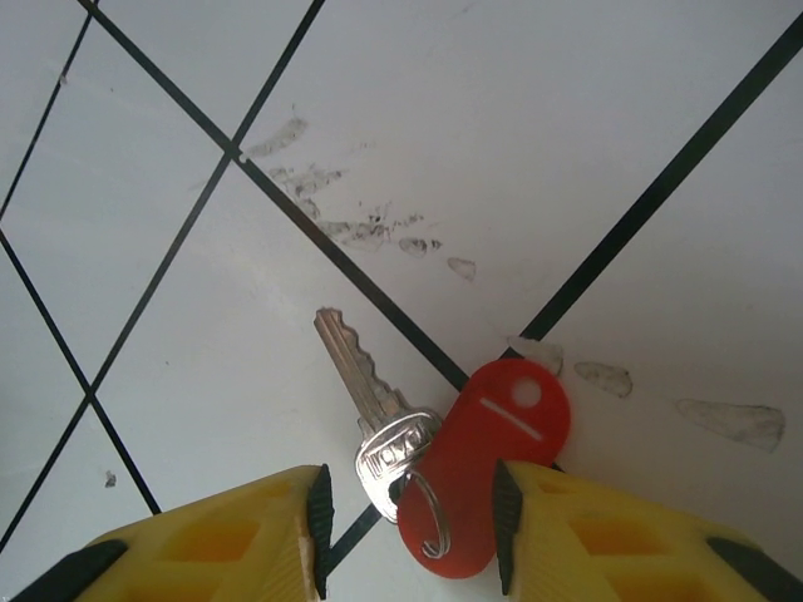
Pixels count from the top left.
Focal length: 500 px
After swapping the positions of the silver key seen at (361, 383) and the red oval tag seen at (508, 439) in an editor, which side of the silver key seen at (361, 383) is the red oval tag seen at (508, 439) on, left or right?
left
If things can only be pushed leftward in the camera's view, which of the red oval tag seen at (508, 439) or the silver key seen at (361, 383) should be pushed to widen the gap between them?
the silver key
